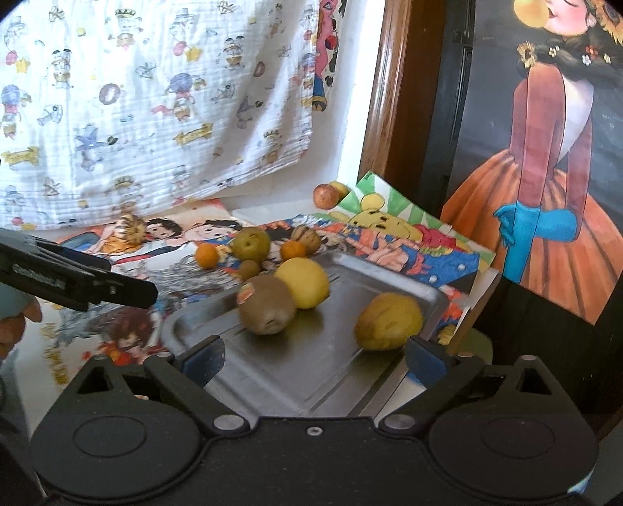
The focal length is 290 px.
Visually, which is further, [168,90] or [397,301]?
[168,90]

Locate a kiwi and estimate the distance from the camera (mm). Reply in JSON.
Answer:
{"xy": [266, 310], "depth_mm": 257}

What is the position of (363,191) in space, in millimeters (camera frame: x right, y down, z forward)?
(122, -194, 707)

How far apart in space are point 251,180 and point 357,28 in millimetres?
516

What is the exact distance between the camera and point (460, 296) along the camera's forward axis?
36.3 centimetres

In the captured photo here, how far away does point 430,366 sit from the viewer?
0.324 feet

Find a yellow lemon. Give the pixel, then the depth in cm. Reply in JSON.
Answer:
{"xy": [303, 282], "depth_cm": 30.5}

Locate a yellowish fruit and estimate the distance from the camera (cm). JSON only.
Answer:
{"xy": [388, 321], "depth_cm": 24.9}

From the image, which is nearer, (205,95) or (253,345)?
(253,345)

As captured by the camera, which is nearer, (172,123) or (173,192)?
(172,123)

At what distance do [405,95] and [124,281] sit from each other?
0.73m

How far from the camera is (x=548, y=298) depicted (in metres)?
0.63

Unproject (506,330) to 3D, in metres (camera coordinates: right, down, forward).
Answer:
(0.590, 0.191, 0.742)

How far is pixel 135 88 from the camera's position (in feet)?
1.05

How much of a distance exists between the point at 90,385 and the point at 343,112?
78.6 cm

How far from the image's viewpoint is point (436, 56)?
63.8 centimetres

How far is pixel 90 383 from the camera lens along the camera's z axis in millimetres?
62

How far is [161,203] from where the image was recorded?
45.5 cm

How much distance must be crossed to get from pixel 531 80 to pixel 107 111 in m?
0.95

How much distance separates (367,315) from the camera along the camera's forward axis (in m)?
0.26
